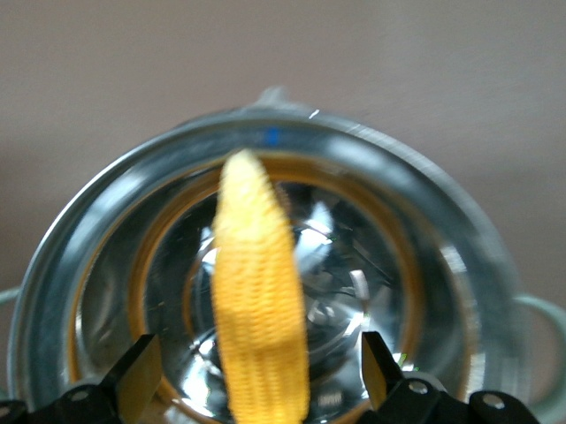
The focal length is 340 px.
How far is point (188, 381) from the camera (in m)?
0.218
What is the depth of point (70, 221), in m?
0.167
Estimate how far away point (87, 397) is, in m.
0.102
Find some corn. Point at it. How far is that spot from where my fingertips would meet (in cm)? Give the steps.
Where the fingertips would meet: pixel (262, 337), depth ≈ 16.4 cm
Corn: pixel (258, 305), depth ≈ 18.0 cm
Ahead = object depth - fingertip depth = 18.0 - 16.4 = 1.6 cm
Right of the fingertips ≈ -0.3 cm
Down from the fingertips ≈ -1.1 cm
Distance = sqrt(ahead^2 + right^2 + down^2) = sqrt(1.6^2 + (-0.3)^2 + (-1.1)^2) = 2.0 cm
